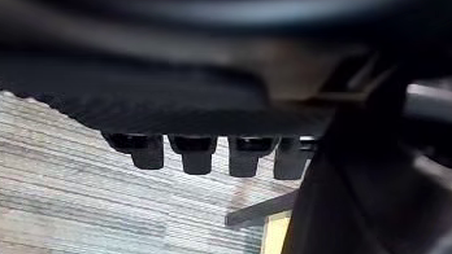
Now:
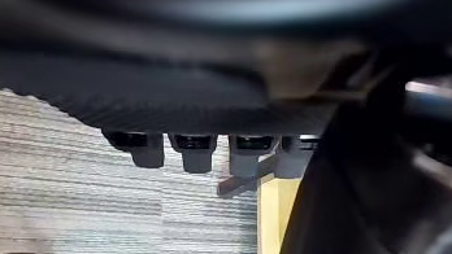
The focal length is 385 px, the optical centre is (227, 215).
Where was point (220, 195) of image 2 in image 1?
[226, 225]
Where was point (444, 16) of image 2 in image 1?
on the gripper
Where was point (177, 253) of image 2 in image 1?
out of view
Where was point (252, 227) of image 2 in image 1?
out of view
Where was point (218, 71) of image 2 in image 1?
on the gripper
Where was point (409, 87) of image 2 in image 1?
on the gripper
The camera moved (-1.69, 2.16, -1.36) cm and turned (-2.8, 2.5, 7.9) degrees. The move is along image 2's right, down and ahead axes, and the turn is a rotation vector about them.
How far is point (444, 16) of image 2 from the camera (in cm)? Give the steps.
In image 1: it moves with the camera, so can't triangulate
Depth by eye ≈ 3.4 cm
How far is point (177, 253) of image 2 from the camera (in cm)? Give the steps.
In image 1: out of view, so can't triangulate
Depth by eye ≈ 60.9 cm
